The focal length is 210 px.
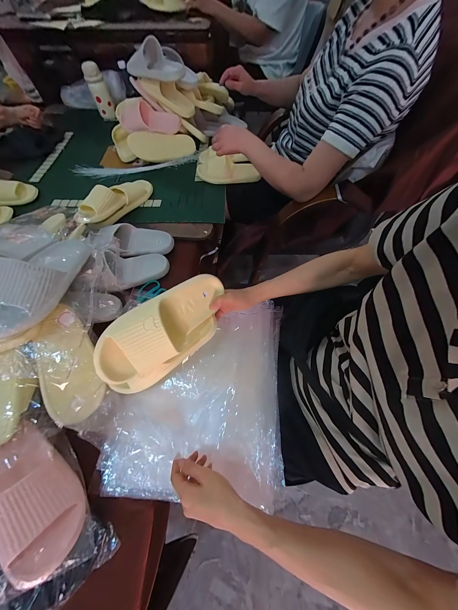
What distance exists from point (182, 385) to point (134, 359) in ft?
0.563

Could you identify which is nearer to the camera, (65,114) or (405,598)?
(405,598)

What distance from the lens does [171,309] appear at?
1.283 ft

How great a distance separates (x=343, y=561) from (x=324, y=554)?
0.071ft

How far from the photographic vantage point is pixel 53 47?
1.043 metres

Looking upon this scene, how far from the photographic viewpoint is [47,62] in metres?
1.097

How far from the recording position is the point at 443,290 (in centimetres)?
20.9

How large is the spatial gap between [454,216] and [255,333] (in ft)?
1.167

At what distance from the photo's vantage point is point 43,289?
0.398 metres

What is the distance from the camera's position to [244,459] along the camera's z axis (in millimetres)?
379

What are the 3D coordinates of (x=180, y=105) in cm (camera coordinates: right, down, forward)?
(-20.0, -82.1, 85.7)

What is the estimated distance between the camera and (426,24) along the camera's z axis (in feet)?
1.444

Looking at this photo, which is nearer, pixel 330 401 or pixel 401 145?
pixel 330 401

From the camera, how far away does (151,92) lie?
854mm

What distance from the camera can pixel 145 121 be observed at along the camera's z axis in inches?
34.99

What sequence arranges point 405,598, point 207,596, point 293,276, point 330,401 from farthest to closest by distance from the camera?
1. point 207,596
2. point 293,276
3. point 330,401
4. point 405,598

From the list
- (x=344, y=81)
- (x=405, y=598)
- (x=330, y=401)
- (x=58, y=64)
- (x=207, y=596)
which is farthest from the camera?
(x=58, y=64)

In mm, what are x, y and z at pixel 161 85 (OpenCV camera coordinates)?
(-267, -867, 822)

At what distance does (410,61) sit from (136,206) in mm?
813

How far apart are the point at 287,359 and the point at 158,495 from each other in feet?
1.166

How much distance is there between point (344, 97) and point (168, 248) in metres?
0.607

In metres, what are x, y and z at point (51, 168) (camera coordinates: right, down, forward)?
(-0.792, -0.610, 0.929)

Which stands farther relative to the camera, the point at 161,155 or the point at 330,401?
the point at 161,155
